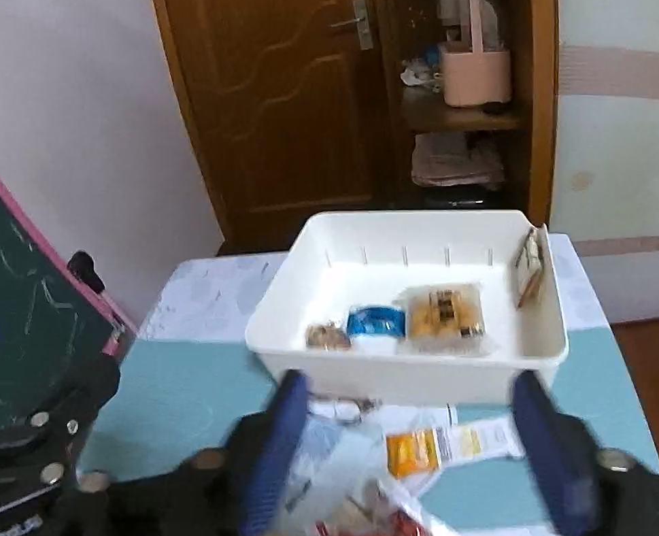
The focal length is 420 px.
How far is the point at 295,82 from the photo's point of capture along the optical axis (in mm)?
1470

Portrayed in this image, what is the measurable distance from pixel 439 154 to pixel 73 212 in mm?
1163

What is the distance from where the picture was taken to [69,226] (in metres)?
1.04

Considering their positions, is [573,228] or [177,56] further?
[177,56]

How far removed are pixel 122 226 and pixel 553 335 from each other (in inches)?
52.02

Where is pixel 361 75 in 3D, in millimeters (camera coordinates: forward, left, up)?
(1406, -95, 705)

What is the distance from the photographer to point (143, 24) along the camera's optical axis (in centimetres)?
127.8

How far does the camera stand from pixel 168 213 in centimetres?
153.9

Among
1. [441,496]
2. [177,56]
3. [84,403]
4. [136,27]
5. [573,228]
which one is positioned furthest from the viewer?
[177,56]

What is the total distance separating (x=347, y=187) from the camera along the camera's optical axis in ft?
5.61

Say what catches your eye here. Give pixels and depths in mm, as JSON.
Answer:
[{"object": "table", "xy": [191, 392], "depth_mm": 488}, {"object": "white bin", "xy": [286, 337], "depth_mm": 492}, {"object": "orange packet", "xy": [415, 449], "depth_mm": 345}, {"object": "yellow-brown pack", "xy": [446, 313], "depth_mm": 435}, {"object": "blue packet", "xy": [375, 324], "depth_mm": 488}]

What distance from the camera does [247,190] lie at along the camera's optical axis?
1.80 meters

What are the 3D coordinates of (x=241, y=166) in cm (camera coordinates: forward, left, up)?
(173.7, 38.9, 42.9)

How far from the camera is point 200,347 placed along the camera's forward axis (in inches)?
21.63

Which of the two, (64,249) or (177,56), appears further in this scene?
(177,56)

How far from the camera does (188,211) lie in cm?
167.5

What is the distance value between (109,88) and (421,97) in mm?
1026

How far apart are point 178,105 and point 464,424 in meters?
1.65
